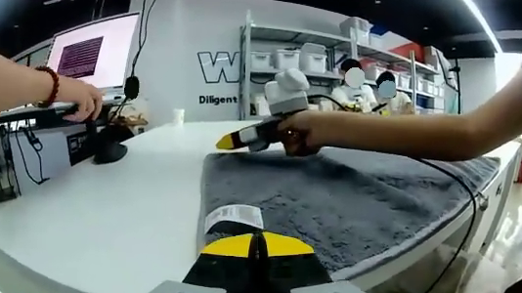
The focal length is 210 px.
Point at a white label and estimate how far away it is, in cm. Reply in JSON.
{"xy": [237, 217], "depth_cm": 15.4}
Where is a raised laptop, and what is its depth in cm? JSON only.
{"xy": [95, 56], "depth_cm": 37.9}
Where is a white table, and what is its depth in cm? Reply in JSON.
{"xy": [105, 202], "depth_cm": 18.3}
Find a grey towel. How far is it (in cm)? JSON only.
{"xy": [348, 202], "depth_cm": 19.1}
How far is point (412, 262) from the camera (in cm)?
10.1
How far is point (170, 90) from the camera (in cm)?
265.1
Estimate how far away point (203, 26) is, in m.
2.642
